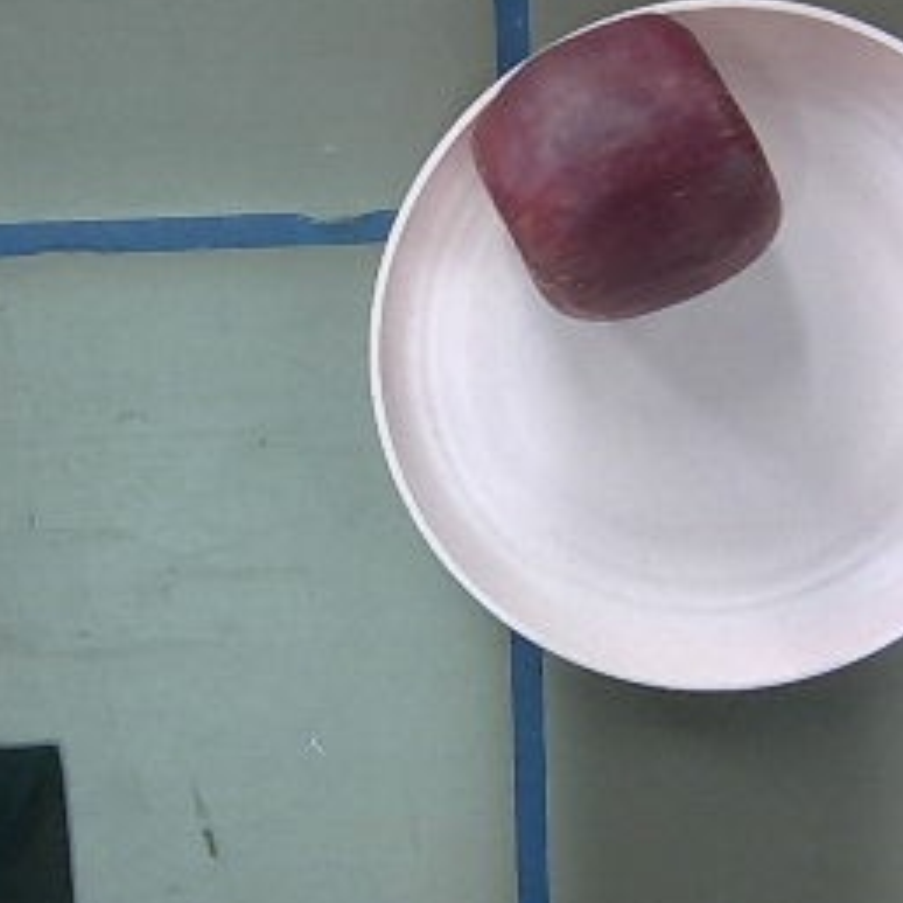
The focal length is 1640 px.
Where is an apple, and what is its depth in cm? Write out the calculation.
Pixel: (621, 166)
Opposite edges: (558, 43), (690, 294)
Span in pixels = sqrt((690 - 558)^2 + (294 - 43)^2) = 284 px
Actual span: about 7.2 cm
Depth = focal length * actual span / span in pixels = 1640 * 7.2 / 284 = 41.6 cm
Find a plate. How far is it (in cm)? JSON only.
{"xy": [761, 505], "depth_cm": 48.6}
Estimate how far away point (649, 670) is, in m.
0.48
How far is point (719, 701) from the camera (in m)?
0.51
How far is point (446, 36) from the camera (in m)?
0.47
